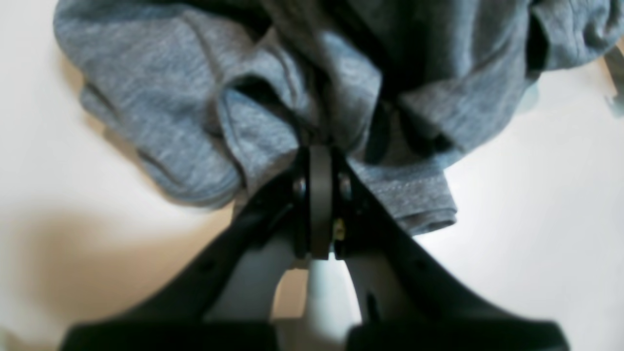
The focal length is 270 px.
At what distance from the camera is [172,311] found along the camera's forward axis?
0.166 feet

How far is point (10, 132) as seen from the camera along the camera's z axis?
4.47 inches

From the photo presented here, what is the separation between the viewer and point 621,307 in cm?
12.5

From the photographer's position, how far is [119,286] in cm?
10.8

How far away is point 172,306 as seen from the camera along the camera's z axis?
0.05 m
